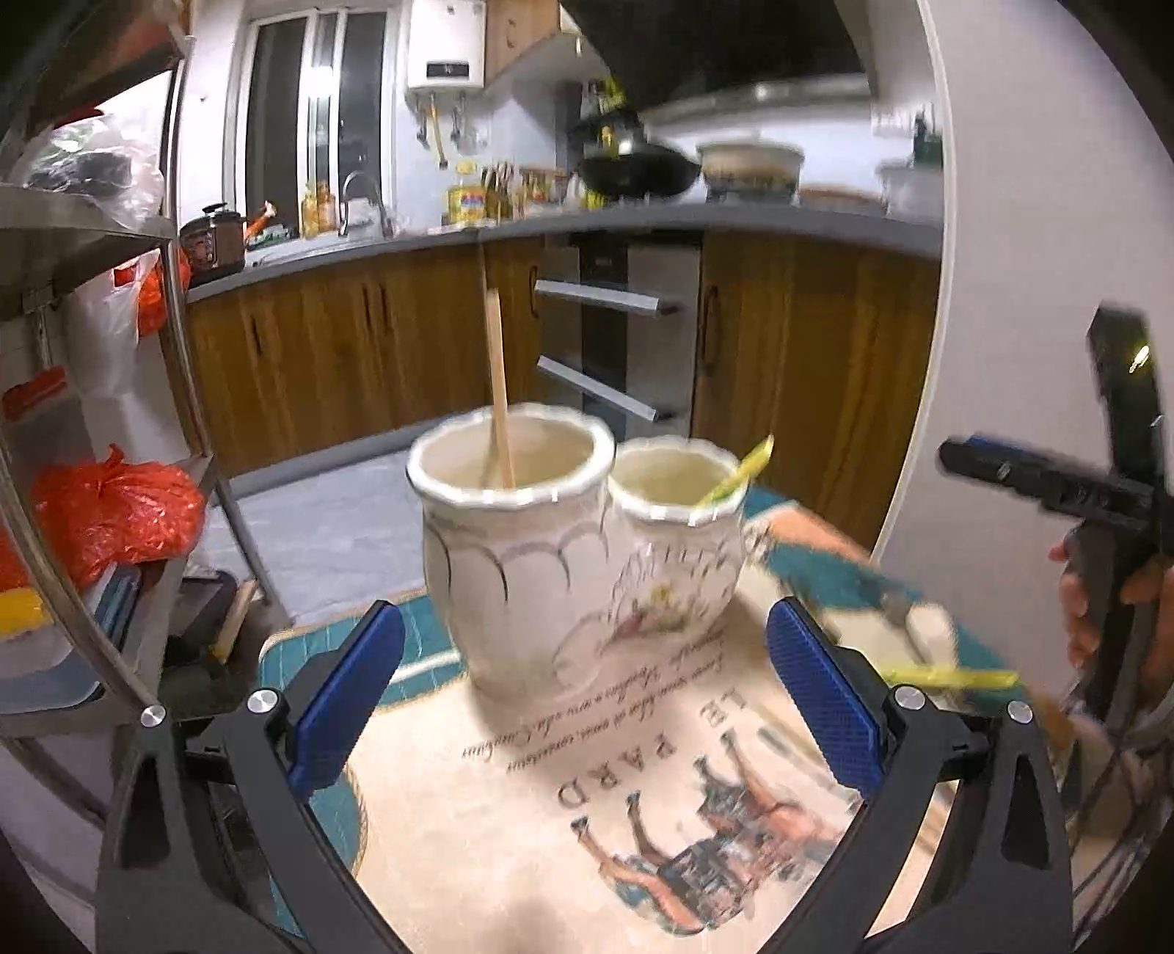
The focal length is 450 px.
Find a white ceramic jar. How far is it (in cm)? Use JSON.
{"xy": [519, 581], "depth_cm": 16.0}
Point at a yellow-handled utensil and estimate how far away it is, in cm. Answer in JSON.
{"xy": [756, 461], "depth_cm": 20.8}
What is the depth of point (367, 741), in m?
0.184
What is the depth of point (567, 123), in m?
1.481
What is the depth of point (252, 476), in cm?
131.2
